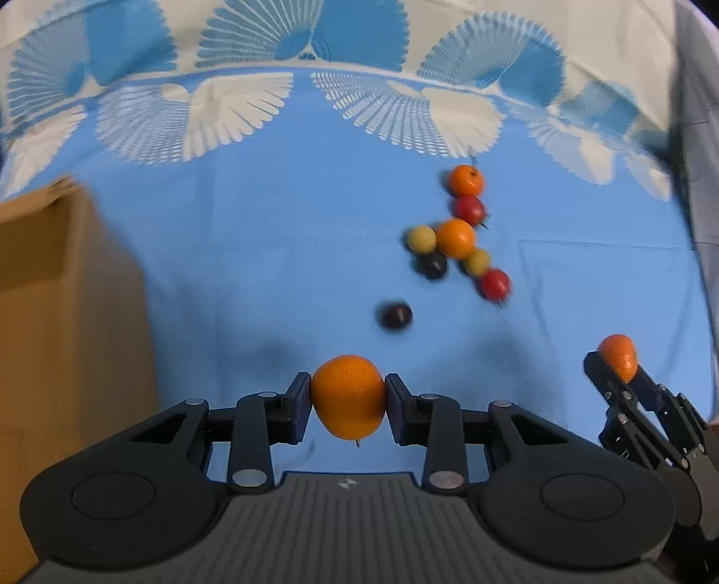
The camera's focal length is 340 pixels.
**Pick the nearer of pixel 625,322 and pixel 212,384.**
Of pixel 625,322 and pixel 212,384, the one in front from the camera's view is pixel 212,384.

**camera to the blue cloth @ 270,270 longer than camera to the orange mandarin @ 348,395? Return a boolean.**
True

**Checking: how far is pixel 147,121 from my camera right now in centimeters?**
Relative to the camera, pixel 147,121 sits at a depth of 29.4cm.

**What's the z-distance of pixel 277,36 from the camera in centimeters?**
The distance between the lens and pixel 277,36 is 30.0cm.

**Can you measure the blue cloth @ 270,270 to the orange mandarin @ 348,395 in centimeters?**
The distance of the blue cloth @ 270,270 from the orange mandarin @ 348,395 is about 16.8cm.

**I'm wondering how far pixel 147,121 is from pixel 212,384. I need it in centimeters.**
Measured point to point, pixel 212,384 and pixel 147,121 are 30.7cm apart.

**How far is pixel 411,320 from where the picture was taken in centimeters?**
The camera is separated from pixel 411,320 by 26.6cm.

